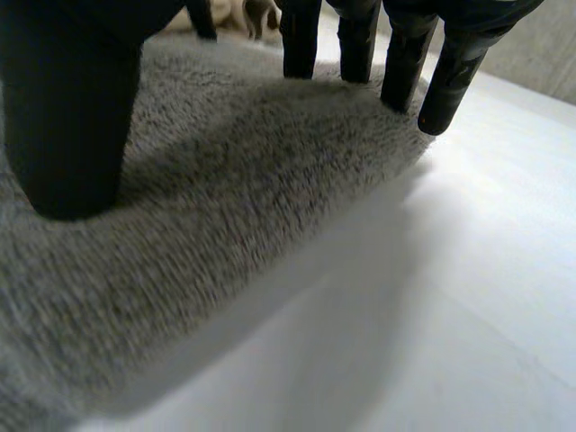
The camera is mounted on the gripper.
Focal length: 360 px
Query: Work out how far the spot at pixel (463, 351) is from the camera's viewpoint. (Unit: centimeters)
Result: Depth: 12.8 cm.
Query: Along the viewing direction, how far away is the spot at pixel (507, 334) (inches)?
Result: I'd estimate 5.4 in.
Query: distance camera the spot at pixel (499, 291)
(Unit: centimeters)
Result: Maybe 15.6 cm.
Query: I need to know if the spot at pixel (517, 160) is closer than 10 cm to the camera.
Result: No
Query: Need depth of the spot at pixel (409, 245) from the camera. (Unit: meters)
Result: 0.172 m from the camera.
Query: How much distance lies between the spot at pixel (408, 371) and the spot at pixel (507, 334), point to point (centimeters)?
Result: Somewhere around 5.0 cm.
